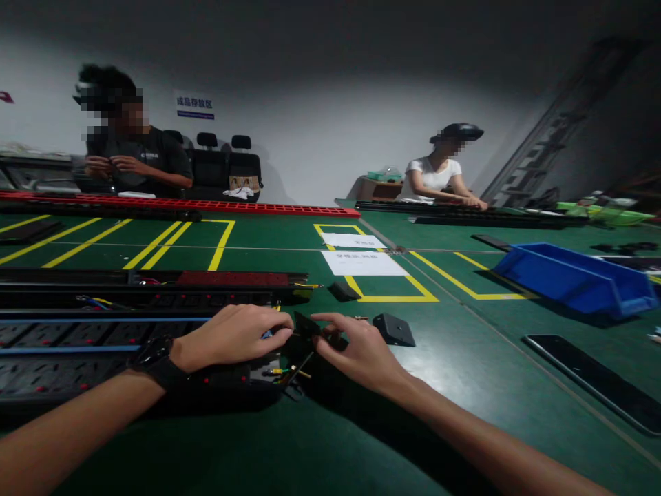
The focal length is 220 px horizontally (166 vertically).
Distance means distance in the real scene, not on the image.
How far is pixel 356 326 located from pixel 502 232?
4.063 feet

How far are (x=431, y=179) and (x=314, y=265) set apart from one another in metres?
1.496

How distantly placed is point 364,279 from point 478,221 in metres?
1.005

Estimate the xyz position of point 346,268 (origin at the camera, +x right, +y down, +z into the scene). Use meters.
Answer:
(0.038, 0.075, 0.605)

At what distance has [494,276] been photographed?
750mm

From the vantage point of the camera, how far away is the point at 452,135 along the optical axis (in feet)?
4.806

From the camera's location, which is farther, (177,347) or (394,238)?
(394,238)

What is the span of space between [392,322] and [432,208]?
1078 millimetres

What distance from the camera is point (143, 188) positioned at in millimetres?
994

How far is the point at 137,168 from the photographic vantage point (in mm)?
782

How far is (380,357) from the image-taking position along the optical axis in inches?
11.24

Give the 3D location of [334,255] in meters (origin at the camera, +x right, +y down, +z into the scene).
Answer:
(0.007, 0.029, 0.674)

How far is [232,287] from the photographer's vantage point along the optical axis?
37.3 cm

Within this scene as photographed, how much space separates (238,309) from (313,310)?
185 mm

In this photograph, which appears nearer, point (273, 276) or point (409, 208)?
point (273, 276)

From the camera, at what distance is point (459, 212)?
1298 millimetres

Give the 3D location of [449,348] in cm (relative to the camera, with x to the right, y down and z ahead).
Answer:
(19.9, 23.1, 42.1)

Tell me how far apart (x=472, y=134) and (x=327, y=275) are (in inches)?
59.94

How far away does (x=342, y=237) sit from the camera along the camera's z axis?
815 millimetres

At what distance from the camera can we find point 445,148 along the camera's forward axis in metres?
1.483

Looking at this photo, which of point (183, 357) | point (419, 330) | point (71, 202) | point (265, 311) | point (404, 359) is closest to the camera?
point (183, 357)

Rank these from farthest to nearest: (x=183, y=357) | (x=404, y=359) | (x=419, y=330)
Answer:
(x=419, y=330)
(x=404, y=359)
(x=183, y=357)

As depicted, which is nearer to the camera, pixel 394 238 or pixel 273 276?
pixel 273 276
